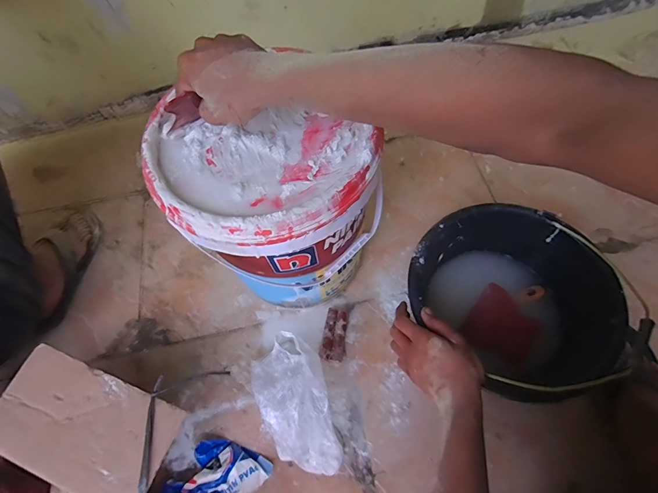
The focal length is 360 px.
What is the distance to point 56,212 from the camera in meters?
0.852

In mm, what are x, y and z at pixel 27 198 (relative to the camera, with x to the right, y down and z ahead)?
(-754, -120, 896)

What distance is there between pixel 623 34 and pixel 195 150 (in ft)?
3.948

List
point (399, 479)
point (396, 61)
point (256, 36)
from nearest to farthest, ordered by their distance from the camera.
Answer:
point (396, 61) < point (399, 479) < point (256, 36)

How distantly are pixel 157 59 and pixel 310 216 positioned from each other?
0.772 metres

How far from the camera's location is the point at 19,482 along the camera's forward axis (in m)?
0.536

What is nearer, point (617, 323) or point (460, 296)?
point (617, 323)

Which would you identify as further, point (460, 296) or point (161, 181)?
point (460, 296)

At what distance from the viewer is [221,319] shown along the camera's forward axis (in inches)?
28.57

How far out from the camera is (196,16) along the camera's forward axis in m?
0.825

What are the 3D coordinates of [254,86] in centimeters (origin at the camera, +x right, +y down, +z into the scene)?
(-6.9, -14.8, 33.2)

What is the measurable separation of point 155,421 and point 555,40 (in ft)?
4.192

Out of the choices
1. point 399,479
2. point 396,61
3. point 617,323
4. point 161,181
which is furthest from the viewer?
point 399,479

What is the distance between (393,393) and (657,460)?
0.390 m

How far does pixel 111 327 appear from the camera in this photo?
735mm

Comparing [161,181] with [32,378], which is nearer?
[161,181]

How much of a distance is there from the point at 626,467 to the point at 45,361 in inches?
35.36

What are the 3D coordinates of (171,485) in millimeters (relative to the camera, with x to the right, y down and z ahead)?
(-246, 373, 561)

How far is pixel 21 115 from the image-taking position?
3.045 feet

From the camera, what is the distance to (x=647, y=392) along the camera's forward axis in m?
0.558

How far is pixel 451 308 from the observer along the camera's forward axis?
24.86 inches

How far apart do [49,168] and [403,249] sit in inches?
36.70

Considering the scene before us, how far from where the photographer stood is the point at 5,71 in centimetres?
79.8
